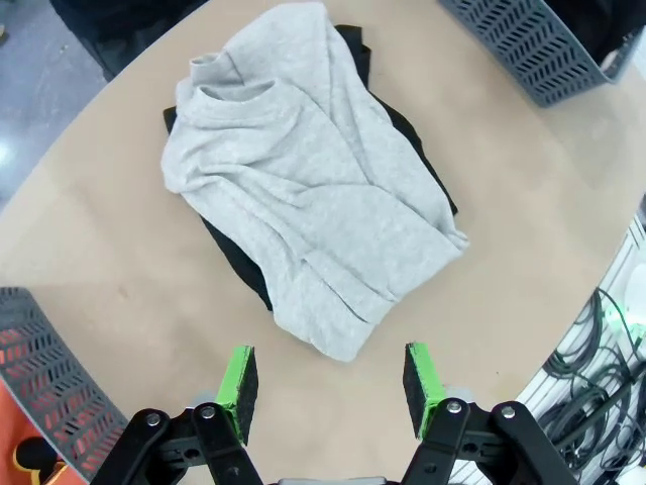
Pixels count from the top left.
Say which is more distant from the camera: the grey sweatshirt at (313, 202) or the spot at (457, 15). Answer in a sentence.
=> Of the grey sweatshirt at (313, 202) and the spot at (457, 15), the more remote from the camera is the spot at (457, 15).
Say which is more distant from the camera: the spot at (132, 130) or the spot at (245, 104). Answer in a sentence.
=> Of the spot at (132, 130) and the spot at (245, 104), the more remote from the camera is the spot at (132, 130).
Say which is more distant from the camera: the black garment at (233, 257) or the spot at (446, 467). Answer in a sentence.
=> Of the black garment at (233, 257) and the spot at (446, 467), the more remote from the camera is the black garment at (233, 257).
Say which is more distant from the camera: the spot at (296, 20) or the spot at (535, 204). Answer in a sentence.
=> Of the spot at (296, 20) and the spot at (535, 204), the more remote from the camera is the spot at (535, 204).
What depth would a depth sensor at the camera report for the spot at (323, 362)? Report lengths in centimeters. Answer in a sentence.
=> From where the picture was taken, the spot at (323, 362) is about 35.4 cm away.
